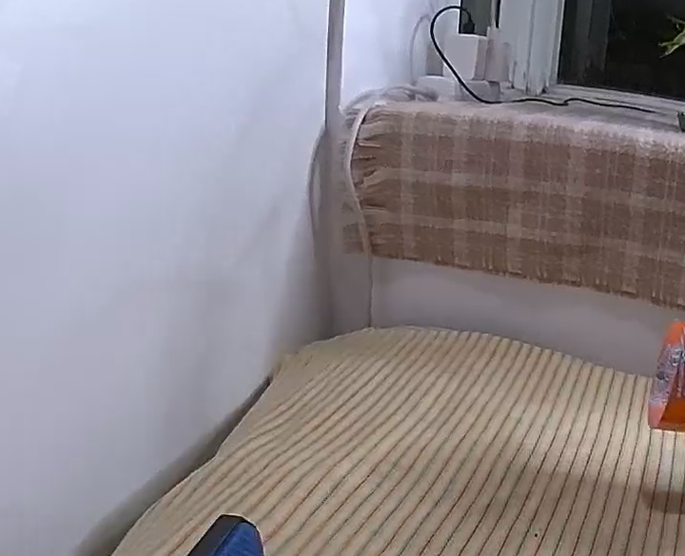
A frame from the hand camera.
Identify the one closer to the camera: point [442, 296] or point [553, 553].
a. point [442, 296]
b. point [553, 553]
b.
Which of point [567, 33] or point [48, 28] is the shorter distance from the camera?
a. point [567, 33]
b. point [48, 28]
b.
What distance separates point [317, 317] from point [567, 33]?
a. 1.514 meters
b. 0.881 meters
b.
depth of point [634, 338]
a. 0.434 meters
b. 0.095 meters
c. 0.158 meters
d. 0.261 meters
a.
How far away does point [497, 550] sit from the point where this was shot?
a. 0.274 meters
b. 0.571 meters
a.
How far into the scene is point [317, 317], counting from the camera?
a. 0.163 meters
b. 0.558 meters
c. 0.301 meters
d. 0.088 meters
b.
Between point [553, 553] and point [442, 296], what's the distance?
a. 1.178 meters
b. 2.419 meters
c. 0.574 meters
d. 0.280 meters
d.
